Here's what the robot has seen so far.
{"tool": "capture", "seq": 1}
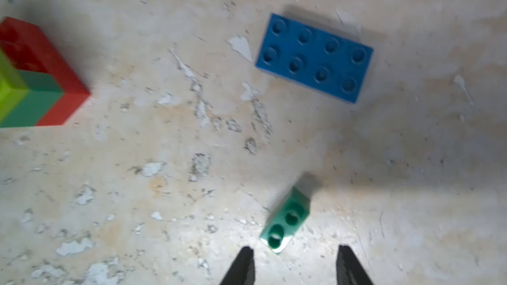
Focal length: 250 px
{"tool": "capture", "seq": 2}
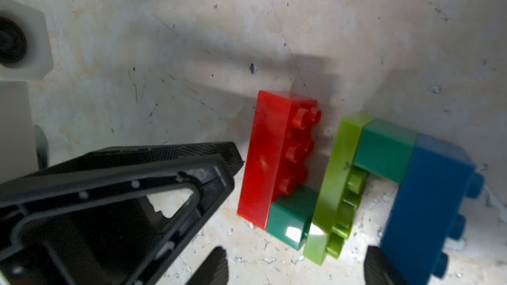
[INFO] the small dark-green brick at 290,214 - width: 20 mm
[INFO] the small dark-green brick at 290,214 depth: 116 mm
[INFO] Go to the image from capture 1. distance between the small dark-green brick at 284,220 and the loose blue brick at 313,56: 89 mm
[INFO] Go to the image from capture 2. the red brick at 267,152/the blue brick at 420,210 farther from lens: the red brick
